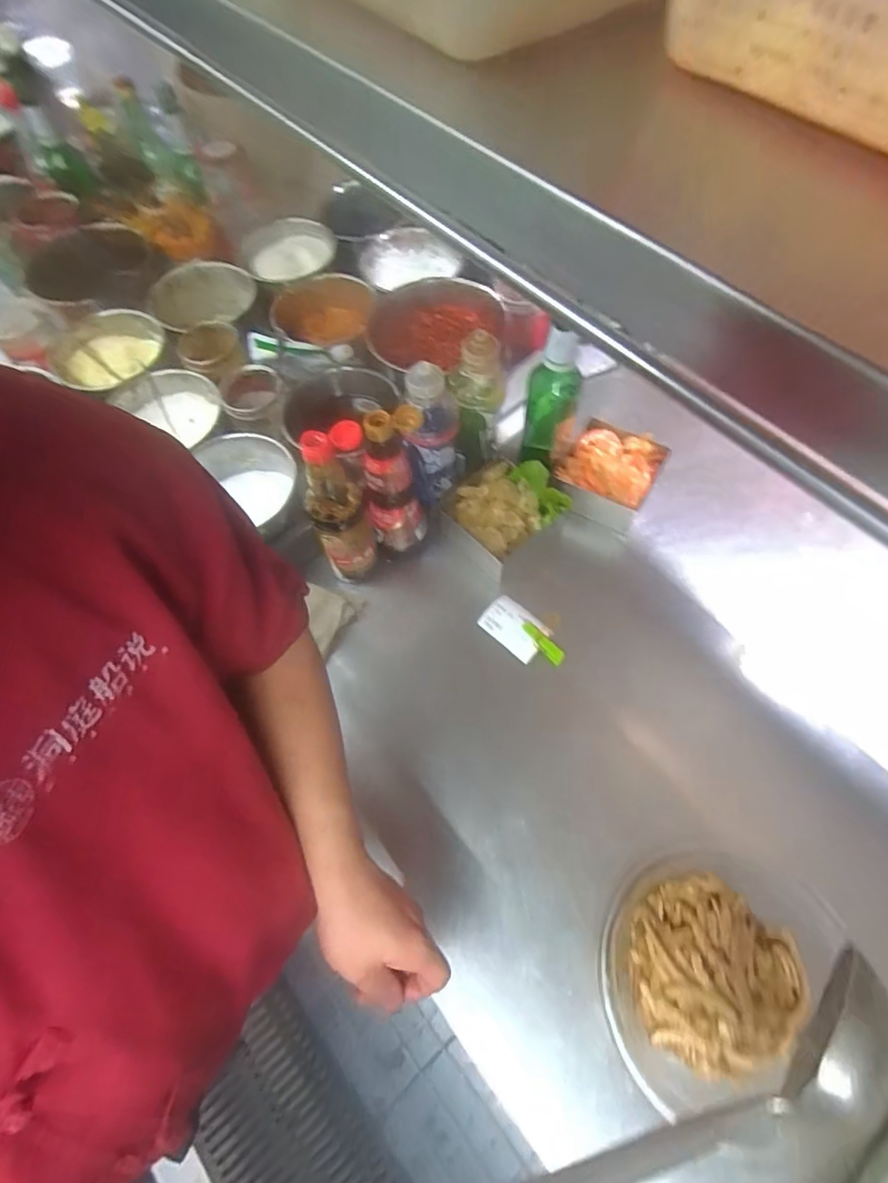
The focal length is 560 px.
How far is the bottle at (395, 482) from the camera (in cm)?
67.0
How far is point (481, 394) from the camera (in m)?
0.66
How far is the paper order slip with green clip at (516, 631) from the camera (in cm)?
68.1
